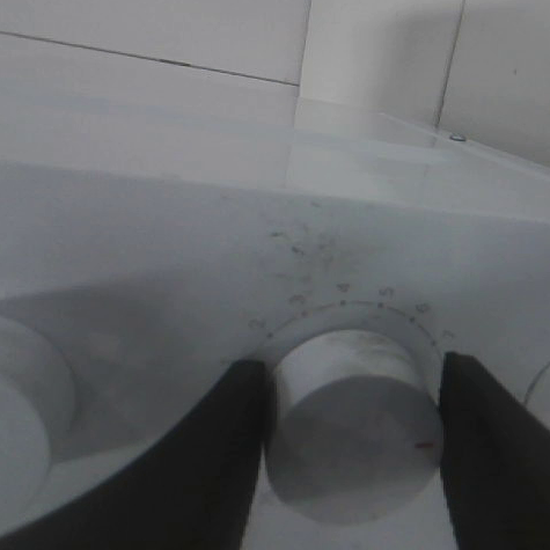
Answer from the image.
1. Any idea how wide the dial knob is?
3.3cm
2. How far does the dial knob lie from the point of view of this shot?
11.1cm
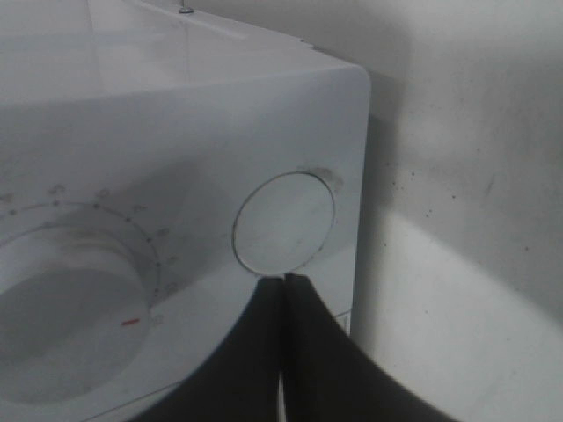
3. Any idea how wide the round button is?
3.6cm
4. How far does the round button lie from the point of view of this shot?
13.3cm
